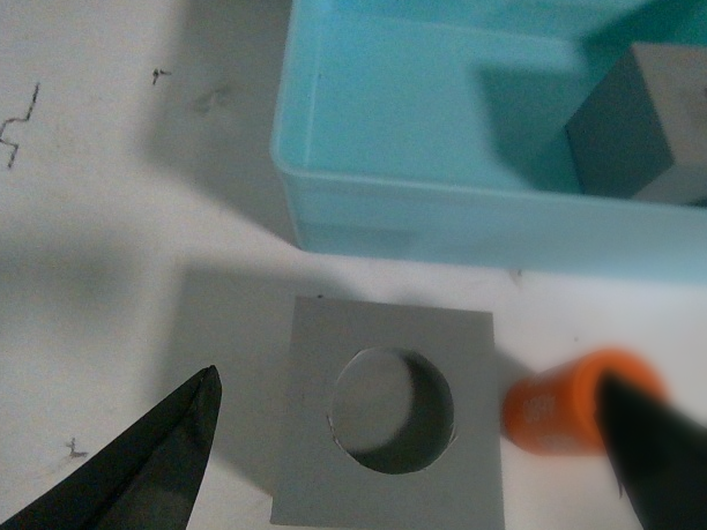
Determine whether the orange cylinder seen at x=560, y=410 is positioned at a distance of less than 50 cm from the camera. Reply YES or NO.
YES

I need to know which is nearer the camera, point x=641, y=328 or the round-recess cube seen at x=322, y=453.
The round-recess cube seen at x=322, y=453

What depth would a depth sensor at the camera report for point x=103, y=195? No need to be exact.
30 cm

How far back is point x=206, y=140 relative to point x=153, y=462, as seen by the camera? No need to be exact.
25 cm

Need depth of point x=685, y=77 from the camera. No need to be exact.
28 cm

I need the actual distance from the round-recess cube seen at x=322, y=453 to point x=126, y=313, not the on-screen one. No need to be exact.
16 cm

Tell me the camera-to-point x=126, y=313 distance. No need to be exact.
27 cm

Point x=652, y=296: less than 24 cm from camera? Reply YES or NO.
NO

